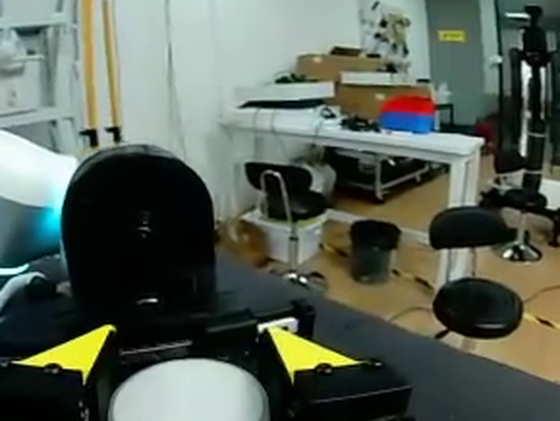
What distance separates the point at (309, 18) from the camera?
A. 3.28 metres B. 1.02 metres C. 1.83 metres D. 0.57 metres
A

What is the Euclidean distance between the point at (522, 348) and the point at (510, 292)?
A. 0.94 metres B. 0.49 metres
B

What's the camera's distance to the point at (45, 95)?
A. 0.87 metres B. 1.78 metres C. 0.42 metres
B

Report the depth value at the point at (350, 298).
A. 2.97 metres B. 6.78 metres C. 4.49 metres D. 1.97 metres
D

Does the camera see the point at (514, 16) at a greater distance than the point at (317, 176)?
A. No B. Yes
B

